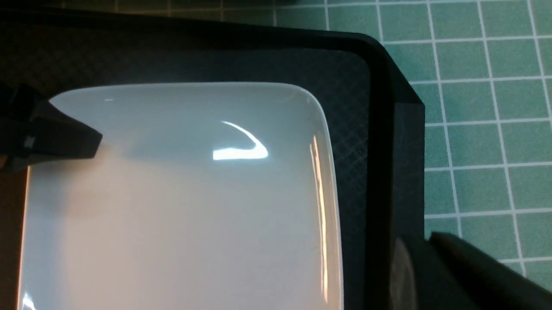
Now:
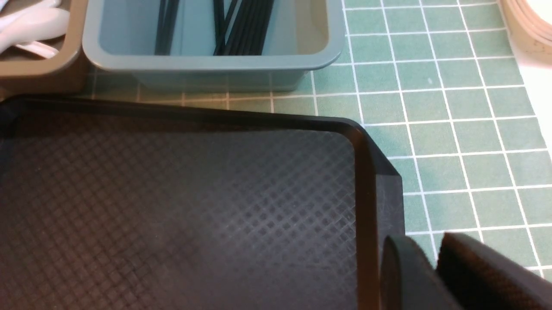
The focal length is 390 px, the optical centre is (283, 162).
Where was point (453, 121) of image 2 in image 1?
[486, 40]
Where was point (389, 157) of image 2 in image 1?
[411, 82]
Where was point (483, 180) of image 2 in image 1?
[515, 110]
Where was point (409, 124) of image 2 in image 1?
[435, 42]
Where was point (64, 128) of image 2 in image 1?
[33, 43]
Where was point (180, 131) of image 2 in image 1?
[168, 49]
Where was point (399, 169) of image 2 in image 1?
[421, 97]
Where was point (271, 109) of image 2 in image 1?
[274, 22]
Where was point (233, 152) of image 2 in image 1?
[229, 75]
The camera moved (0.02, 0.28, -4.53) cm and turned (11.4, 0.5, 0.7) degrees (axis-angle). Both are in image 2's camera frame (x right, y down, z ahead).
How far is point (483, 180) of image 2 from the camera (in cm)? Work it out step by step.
In image 1: (515, 110)
Lens distortion: small
With the camera's turn undone = (515, 110) rotated by (-11.4, -0.5, -0.7) degrees = (509, 185)
Disparity in x = 509 − 483 = 26 px
Pixels from centre = 509 − 283 = 226 px
Depth = (focal length × move right − pixels from centre × move ahead) ÷ disparity = (390 × 0.02 − 226 × (-4.53)) ÷ 26 = (7.8 − (-1023.78)) ÷ 26 = 1031.58 ÷ 26 = 39.7 cm
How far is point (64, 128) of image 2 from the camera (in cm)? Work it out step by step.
In image 1: (33, 43)
Lens distortion: small
With the camera's turn undone = (33, 43) rotated by (-11.4, -0.5, -0.7) degrees = (37, 126)
Disparity in x = 37 − 64 = -27 px
Pixels from centre = 37 − 283 = -246 px
Depth = (focal length × move right − pixels from centre × move ahead) ÷ disparity = (390 × 0.02 − (-246) × (-4.53)) ÷ (-27) = (7.8 − 1114.38) ÷ (-27) = -1106.58 ÷ (-27) = 41.0 cm
